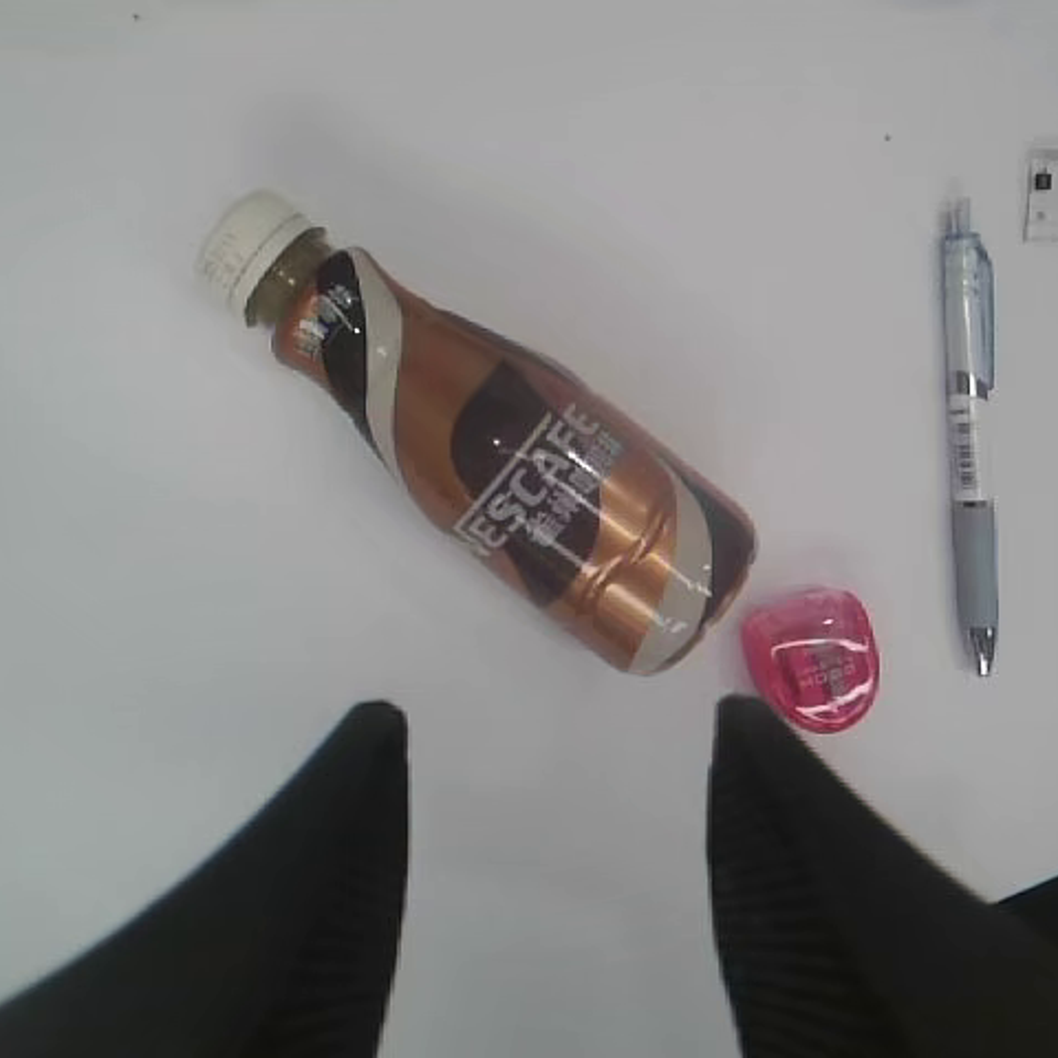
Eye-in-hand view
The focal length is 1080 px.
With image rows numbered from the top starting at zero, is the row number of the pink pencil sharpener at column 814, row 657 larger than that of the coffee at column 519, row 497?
Yes.
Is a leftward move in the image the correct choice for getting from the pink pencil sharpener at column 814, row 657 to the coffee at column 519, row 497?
Yes.
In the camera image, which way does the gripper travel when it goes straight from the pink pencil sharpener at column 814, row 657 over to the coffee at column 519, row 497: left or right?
Left.
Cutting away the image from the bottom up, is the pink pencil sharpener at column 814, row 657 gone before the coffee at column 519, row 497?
Yes.
